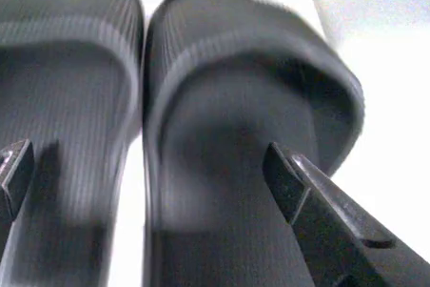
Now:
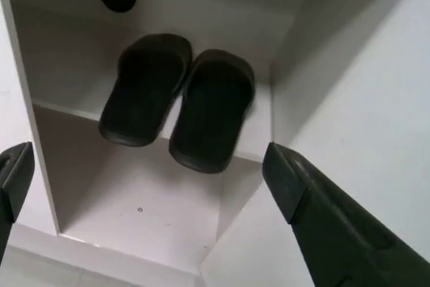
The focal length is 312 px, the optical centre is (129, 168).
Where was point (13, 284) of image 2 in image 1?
out of view
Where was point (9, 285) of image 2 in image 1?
out of view
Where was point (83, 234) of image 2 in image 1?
out of view
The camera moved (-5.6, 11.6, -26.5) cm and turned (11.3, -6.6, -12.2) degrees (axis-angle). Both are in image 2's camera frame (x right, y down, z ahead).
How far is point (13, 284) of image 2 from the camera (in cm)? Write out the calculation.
Match in image 1: out of view, so can't triangulate
Depth by eye ≈ 61.7 cm
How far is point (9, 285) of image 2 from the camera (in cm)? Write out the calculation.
Match in image 1: out of view, so can't triangulate
Depth by eye ≈ 61.5 cm
